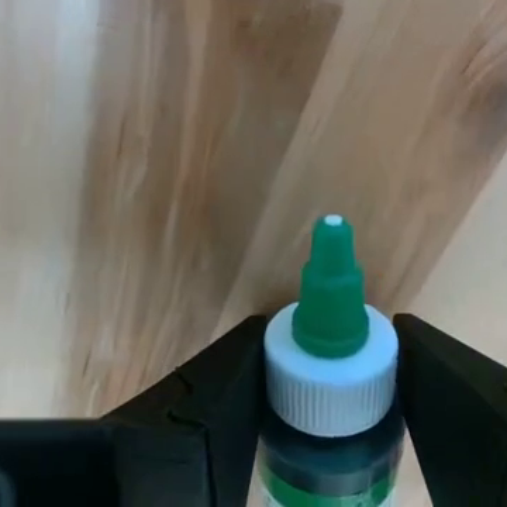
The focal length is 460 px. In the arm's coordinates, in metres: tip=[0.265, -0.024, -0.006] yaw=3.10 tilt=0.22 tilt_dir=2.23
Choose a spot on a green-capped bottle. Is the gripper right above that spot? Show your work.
Green-capped bottle: at (328, 345)
Where the gripper would land: (333, 337)
Error right in the image ≈ -0.006 m
Error up in the image ≈ 0.014 m
Image right, in the arm's axes = (cos(yaw), sin(yaw)) = (cos(3.10), sin(3.10)) = (-0.999, 0.042)
Image up, in the arm's axes = (-sin(yaw), cos(yaw)) = (-0.042, -0.999)
Move = error right * image right + error up * image up = -0.006 * (-0.999, 0.042) + 0.014 * (-0.042, -0.999) = (0.005, -0.014) m
Goal = tip + move = (0.265, -0.024) + (0.005, -0.014) = (0.270, -0.038) m
Distance to move = sqrt(0.005^2 + (-0.014)^2) = 0.015 m
Lined up (within 0.02 m)? 0.015 < 0.02, so yes
